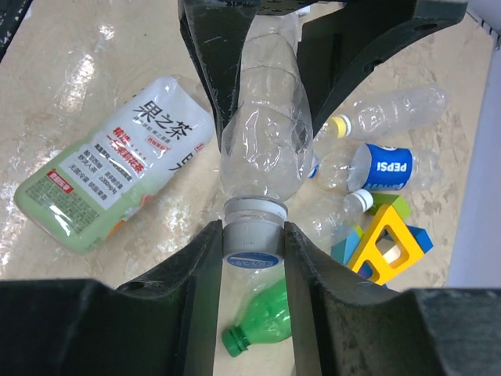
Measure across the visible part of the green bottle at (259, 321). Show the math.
Real span ≈ 5.1 cm
Opposite edges: (249, 302), (270, 343)
Span in pixels = √((270 − 249)² + (343 − 302)²) = 46 px
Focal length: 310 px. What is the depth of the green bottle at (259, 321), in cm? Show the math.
Depth = focal length × real span ÷ span in pixels = 310 × 5.1 ÷ 46 = 34.4 cm
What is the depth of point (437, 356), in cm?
3.0
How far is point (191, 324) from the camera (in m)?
0.078
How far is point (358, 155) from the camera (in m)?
0.425
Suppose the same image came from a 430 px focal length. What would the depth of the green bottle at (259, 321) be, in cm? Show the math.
Depth = focal length × real span ÷ span in pixels = 430 × 5.1 ÷ 46 = 47.7 cm
